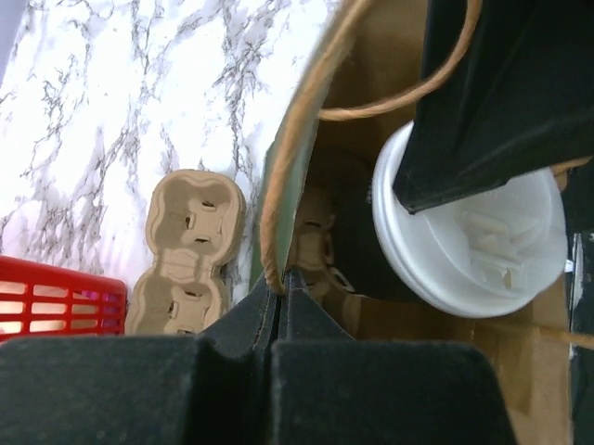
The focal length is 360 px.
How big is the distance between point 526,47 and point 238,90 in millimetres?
458

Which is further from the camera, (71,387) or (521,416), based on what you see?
(521,416)

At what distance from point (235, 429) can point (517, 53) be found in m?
0.09

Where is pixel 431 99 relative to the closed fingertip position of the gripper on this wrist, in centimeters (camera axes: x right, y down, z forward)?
(4.4, -5.5, -4.6)

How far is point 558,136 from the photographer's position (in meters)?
0.06

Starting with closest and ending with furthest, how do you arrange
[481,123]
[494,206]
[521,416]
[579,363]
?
[481,123]
[494,206]
[521,416]
[579,363]

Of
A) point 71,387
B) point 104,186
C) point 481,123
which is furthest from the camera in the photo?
point 104,186

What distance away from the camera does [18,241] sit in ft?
1.65

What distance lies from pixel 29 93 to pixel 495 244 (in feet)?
2.17

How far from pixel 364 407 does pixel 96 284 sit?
434 millimetres

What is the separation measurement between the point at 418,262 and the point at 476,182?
43mm

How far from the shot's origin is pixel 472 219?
0.442 ft

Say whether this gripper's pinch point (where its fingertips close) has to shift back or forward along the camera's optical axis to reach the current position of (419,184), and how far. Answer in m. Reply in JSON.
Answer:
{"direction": "back", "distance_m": 0.038}

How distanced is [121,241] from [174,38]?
11.69 inches

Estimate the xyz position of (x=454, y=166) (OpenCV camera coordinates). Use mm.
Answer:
(40, -16, 94)

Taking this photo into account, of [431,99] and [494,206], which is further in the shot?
[494,206]

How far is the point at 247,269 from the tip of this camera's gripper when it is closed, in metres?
0.30

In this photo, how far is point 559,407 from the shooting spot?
16.4 cm

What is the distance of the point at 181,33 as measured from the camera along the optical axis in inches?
20.26

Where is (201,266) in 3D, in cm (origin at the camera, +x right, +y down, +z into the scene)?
(-10.5, 4.3, 39.1)

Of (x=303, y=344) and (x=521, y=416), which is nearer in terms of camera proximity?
(x=303, y=344)

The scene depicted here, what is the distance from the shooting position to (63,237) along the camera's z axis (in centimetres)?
49.3

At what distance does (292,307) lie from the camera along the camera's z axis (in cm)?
9.6

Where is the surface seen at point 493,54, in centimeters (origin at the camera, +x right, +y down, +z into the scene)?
(4.2, -3.7, 7.7)

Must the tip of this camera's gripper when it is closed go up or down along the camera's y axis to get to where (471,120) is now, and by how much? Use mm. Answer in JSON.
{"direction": "up", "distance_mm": 45}

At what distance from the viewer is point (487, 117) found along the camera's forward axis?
82 mm

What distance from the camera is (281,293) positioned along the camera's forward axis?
109 millimetres
